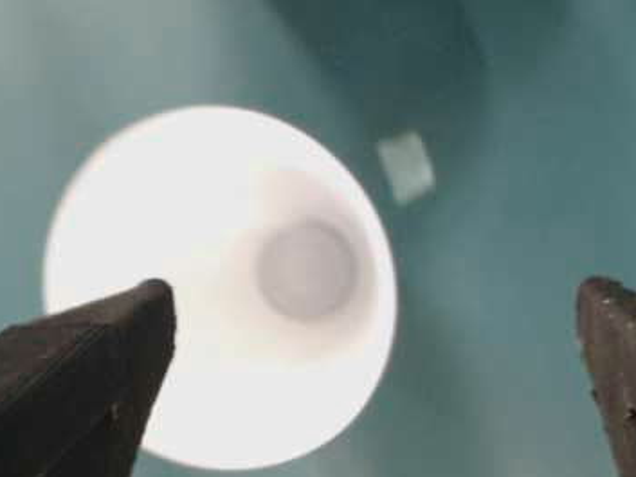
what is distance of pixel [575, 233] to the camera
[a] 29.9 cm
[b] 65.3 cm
a
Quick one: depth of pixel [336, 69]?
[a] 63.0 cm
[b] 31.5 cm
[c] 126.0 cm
b
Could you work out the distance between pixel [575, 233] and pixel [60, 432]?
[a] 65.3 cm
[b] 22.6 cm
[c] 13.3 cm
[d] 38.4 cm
b
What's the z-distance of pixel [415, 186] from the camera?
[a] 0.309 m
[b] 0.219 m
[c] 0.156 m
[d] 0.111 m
a
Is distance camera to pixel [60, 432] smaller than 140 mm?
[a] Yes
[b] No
a
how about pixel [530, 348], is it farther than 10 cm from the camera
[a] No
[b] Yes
b
